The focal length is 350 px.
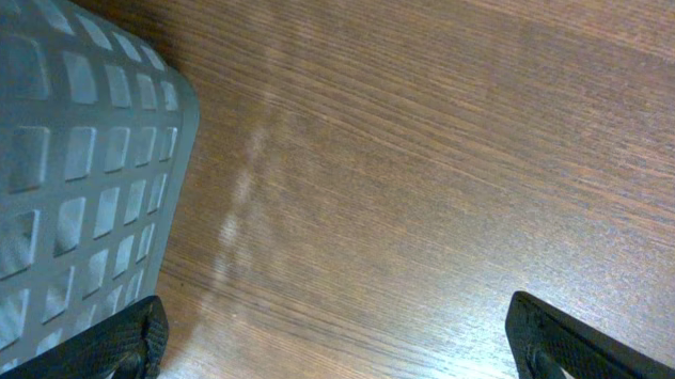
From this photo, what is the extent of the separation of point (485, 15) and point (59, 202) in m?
0.26

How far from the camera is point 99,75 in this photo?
6.07 inches

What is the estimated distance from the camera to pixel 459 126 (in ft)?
0.78

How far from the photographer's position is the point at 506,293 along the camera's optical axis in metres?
0.25

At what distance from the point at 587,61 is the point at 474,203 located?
0.11m

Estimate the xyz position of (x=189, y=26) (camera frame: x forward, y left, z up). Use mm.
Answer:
(259, 111, 122)

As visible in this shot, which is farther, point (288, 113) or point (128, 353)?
point (288, 113)

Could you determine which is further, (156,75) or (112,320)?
(156,75)

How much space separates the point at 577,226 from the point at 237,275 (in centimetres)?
25.5

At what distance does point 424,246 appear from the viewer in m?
0.25

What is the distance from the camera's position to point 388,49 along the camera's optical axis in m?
0.24

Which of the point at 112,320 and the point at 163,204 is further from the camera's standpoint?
the point at 163,204

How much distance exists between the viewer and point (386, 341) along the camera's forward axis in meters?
0.27

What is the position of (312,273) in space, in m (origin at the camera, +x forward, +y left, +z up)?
(0.273, 0.020, -0.067)

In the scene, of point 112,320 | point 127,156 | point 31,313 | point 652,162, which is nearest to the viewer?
point 112,320

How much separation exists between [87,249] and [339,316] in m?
0.18

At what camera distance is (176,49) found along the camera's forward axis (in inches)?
10.37

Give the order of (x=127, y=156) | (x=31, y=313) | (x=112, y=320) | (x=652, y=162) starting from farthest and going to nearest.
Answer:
1. (x=652, y=162)
2. (x=127, y=156)
3. (x=31, y=313)
4. (x=112, y=320)

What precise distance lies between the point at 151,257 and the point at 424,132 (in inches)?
8.71

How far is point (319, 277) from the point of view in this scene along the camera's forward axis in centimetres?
27.3

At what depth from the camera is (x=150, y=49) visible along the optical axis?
21.3 centimetres

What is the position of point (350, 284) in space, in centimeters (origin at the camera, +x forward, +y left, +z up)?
(26.9, -1.0, -7.4)

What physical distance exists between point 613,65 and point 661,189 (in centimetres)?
8.6
